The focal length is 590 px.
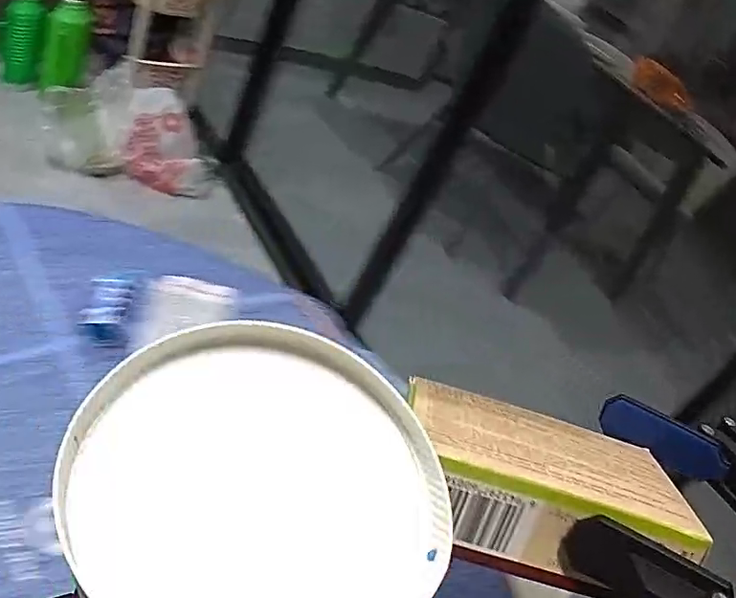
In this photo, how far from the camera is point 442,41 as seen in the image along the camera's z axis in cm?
101.6

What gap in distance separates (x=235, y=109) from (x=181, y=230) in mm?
432

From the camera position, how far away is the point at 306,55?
53.80 inches

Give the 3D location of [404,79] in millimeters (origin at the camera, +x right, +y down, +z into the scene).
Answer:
(92, -435, 1109)

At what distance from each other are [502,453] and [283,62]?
4.840 feet

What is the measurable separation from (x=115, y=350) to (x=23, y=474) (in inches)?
3.45

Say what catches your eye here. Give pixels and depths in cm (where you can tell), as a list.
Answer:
- small blue carton [109,308]: 29.0 cm
- glass partition [607,107]
- white paper cup [253,509]: 6.3 cm
- white carton [186,308]: 27.0 cm

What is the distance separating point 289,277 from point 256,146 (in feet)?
1.462

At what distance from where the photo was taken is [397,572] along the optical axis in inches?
2.50

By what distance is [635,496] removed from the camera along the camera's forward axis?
0.158 metres

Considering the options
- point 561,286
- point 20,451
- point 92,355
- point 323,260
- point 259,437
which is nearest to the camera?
point 259,437

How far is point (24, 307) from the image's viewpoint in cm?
27.2

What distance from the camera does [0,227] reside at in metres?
0.308

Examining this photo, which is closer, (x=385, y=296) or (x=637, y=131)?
(x=637, y=131)

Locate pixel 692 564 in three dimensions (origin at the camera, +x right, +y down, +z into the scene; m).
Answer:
(0.095, 0.064, 0.132)

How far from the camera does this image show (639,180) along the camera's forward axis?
73.2 centimetres

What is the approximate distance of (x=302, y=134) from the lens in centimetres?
141.0

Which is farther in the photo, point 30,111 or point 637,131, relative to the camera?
point 30,111
